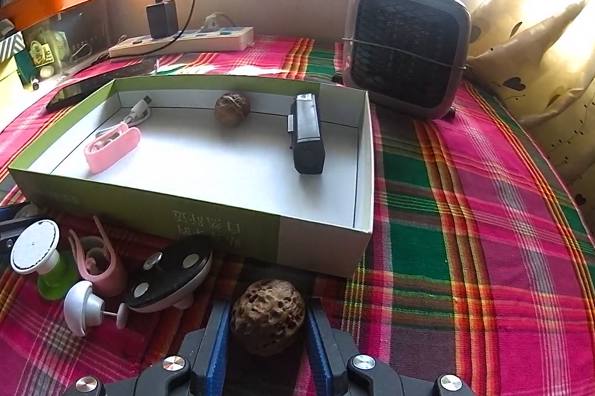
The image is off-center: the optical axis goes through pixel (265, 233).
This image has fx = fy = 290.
**xyz of the walnut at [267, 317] relative to the camera, in centimeters, axes x right, y down, z forward.**
(0.1, 3.0, 10.1)

**From the gripper camera's point of view, where exactly is the phone? Please answer with x, y, z in centimeters using the axes x right, y down, z forward.**
(-24.9, -18.4, 29.4)

